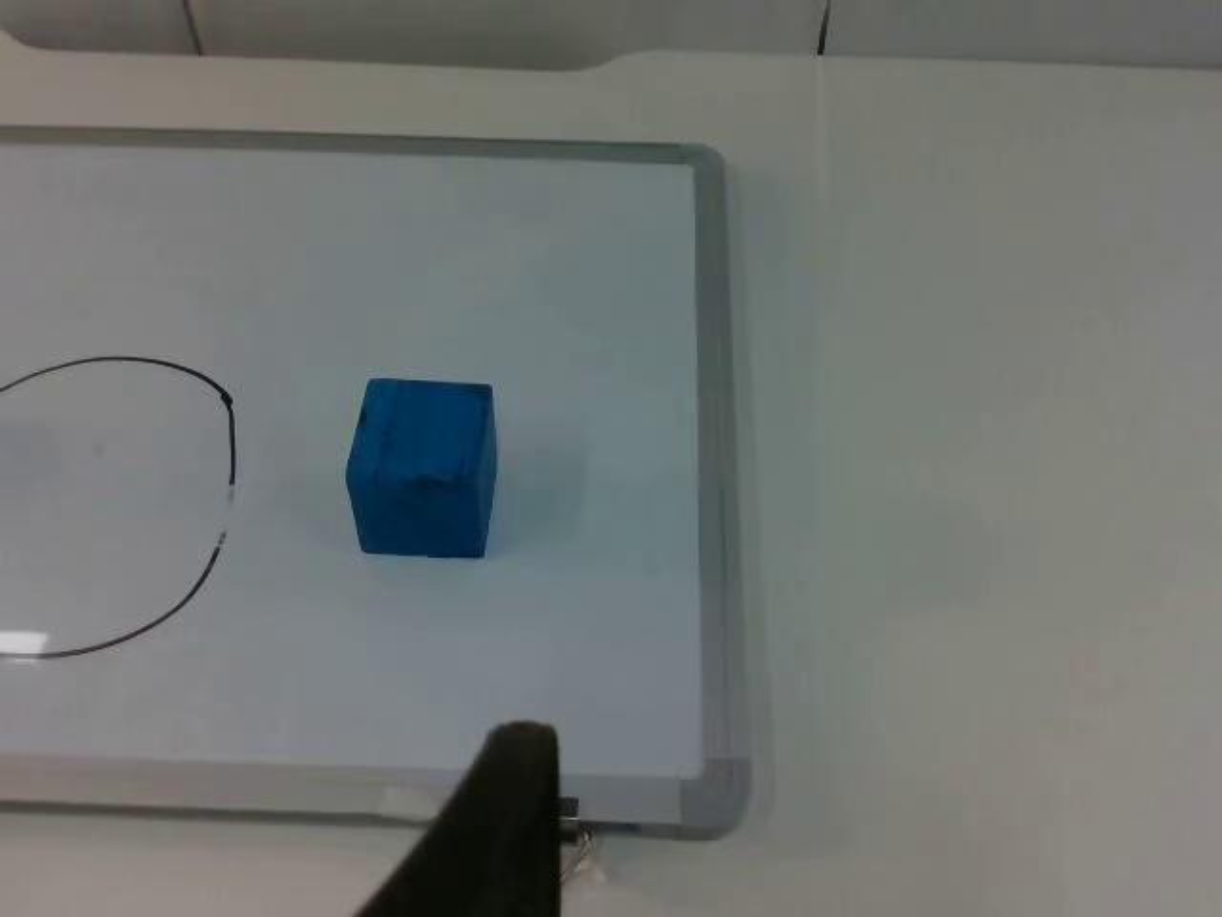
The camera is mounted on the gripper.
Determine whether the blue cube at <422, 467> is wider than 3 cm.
Yes.
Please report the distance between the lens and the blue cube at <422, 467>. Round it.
It's about 17 in away.
